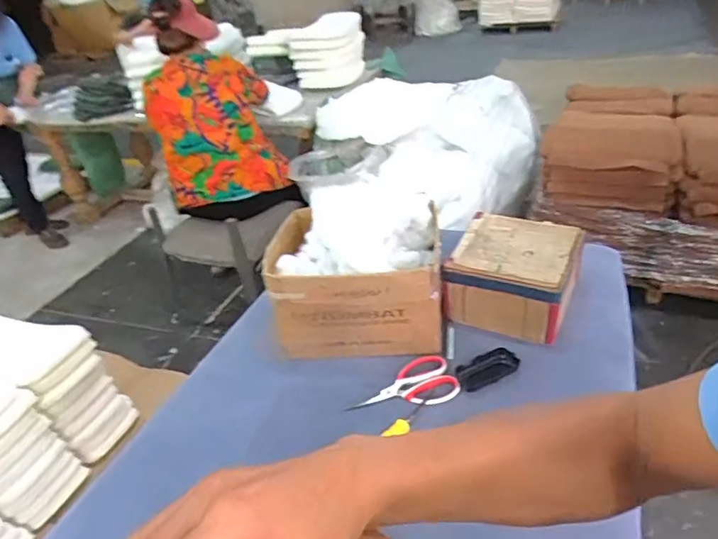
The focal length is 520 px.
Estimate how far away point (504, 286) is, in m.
0.932
